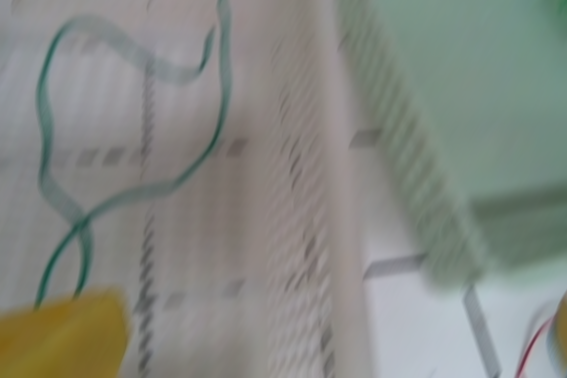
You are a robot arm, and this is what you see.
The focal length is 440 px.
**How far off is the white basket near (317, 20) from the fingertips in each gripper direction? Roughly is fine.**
1 in to the left, 1 in up, 7 in forward

